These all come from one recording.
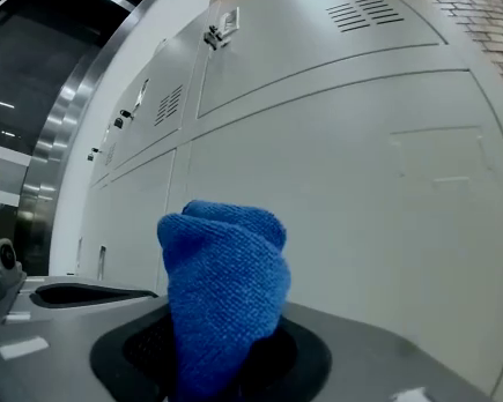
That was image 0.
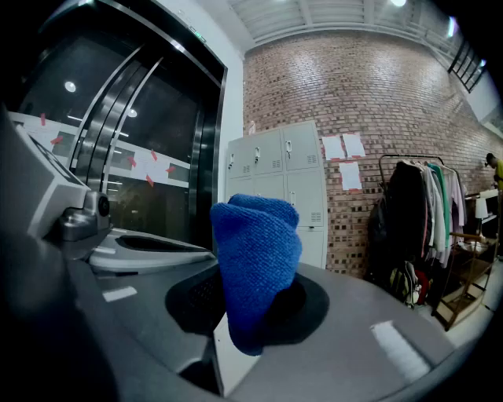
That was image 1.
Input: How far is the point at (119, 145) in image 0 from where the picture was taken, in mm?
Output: 353
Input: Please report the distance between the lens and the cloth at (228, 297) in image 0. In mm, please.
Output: 54
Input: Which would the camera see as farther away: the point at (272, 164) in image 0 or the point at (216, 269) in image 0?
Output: point at (272, 164) in image 0
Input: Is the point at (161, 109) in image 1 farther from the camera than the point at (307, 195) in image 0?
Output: yes
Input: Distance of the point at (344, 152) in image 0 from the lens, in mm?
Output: 107
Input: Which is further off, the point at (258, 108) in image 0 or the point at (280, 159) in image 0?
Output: point at (258, 108) in image 0
